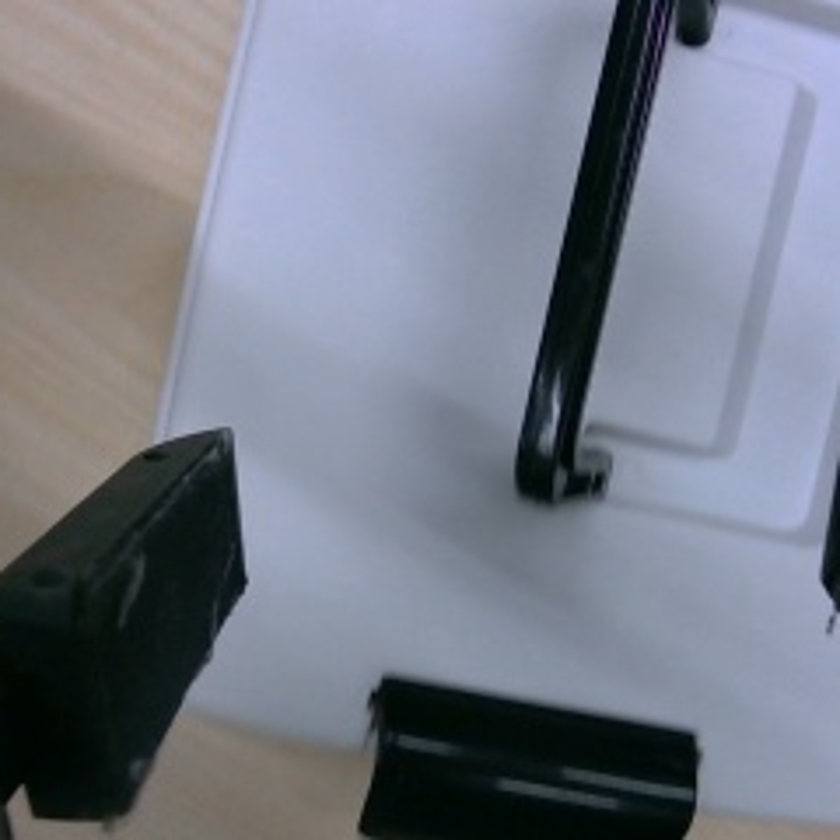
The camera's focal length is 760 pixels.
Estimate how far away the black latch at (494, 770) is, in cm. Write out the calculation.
Real size ≈ 6.5 cm
Edges: (375, 756), (694, 796)
Size in pixels = √((694 - 375)² + (796 - 756)²) = 321 px
Depth = focal length · real size / size in pixels = 760 · 6.5 / 321 = 15.4 cm
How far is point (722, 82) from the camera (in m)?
0.160
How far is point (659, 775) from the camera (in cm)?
15.5
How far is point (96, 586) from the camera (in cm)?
6.4
